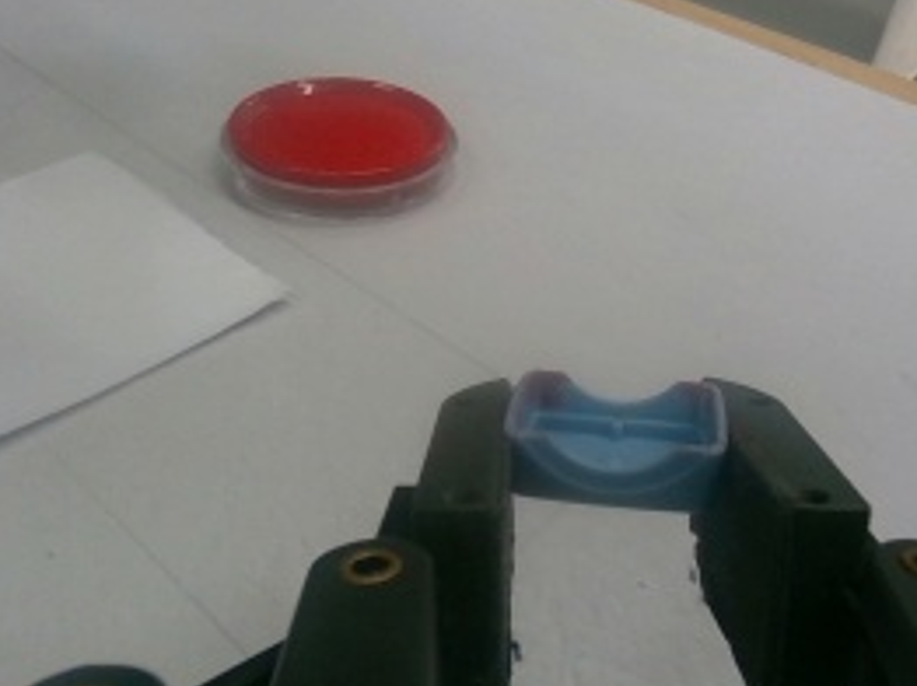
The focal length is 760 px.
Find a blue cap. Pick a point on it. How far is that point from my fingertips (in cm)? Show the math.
Where the fingertips would meet: at (597, 446), depth ≈ 11.2 cm
Blue cap: at (614, 442), depth ≈ 8.1 cm
Forward = object depth - fingertip depth = 8.1 - 11.2 = -3.1 cm
Right of the fingertips ≈ -0.1 cm
Down from the fingertips ≈ -0.2 cm
Distance = √(forward² + right² + down²) = √((-3.1)² + (-0.1)² + (-0.2)²) = 3.1 cm
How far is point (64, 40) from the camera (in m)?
0.32
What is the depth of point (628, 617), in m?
0.16
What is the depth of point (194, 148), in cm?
27.0
